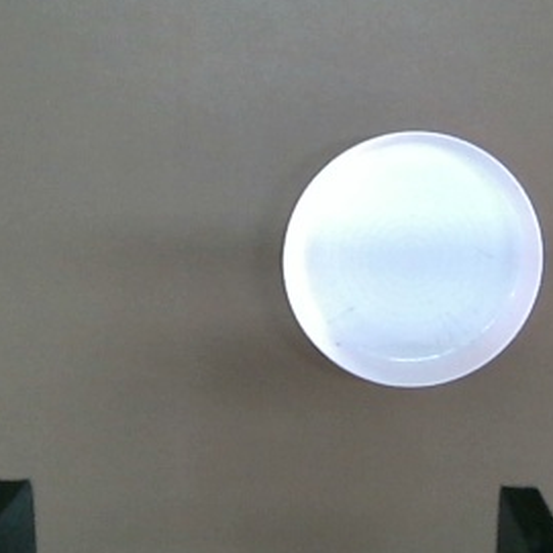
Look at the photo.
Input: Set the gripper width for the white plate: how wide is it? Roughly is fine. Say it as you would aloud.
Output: Eighteen centimetres.
